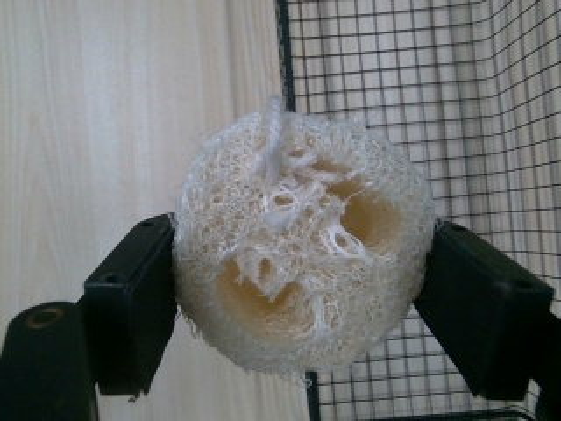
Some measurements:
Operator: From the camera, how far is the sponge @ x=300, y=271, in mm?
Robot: 73 millimetres
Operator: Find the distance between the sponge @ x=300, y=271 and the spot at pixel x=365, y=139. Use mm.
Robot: 27 millimetres
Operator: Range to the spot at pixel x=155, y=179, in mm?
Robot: 256 millimetres
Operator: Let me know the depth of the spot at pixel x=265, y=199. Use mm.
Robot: 69 millimetres
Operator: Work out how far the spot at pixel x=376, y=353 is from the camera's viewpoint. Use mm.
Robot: 261 millimetres
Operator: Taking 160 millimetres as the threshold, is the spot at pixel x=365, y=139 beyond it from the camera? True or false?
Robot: false
